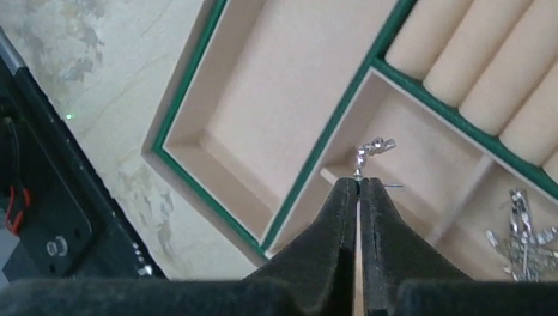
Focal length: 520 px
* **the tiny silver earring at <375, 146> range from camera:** 18.3 centimetres
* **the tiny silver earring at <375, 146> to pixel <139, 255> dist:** 20.4 centimetres
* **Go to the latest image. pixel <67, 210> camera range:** 35.7 centimetres
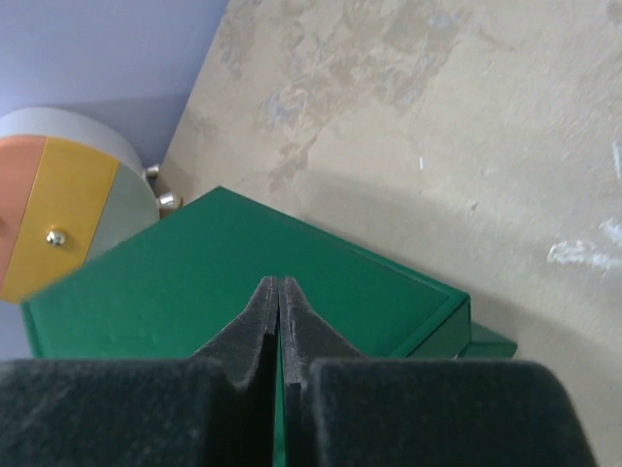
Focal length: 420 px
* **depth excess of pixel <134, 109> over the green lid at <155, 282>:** 36.7 centimetres
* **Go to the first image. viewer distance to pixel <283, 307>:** 3.6 centimetres
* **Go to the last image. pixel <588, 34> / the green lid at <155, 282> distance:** 29.0 centimetres
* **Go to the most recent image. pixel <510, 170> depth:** 26.2 centimetres
